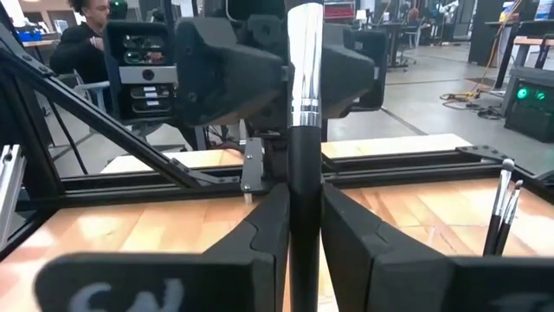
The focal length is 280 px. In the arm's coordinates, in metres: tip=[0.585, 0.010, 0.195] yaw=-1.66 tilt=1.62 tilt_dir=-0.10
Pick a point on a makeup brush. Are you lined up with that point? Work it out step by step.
Makeup brush: pixel (305, 70)
Where the gripper would land if it went straight down: (303, 204)
Offset right in the image ≈ 0.001 m
Offset up in the image ≈ 0.008 m
Image right, in the arm's axes = (cos(yaw), sin(yaw)) = (cos(-1.66), sin(-1.66)) = (-0.089, -0.996)
Image up, in the arm's axes = (-sin(yaw), cos(yaw)) = (0.996, -0.089)
Move = offset right * image right + offset up * image up = 0.001 * (-0.089, -0.996) + 0.008 * (0.996, -0.089) = (0.008, -0.002) m
Goal = tip + move = (0.585, 0.010) + (0.008, -0.002) = (0.593, 0.008) m
Length of the move = sqrt(0.008^2 + (-0.002)^2) = 0.008 m
Lined up (within 0.02 m)? 0.008 < 0.02, so yes
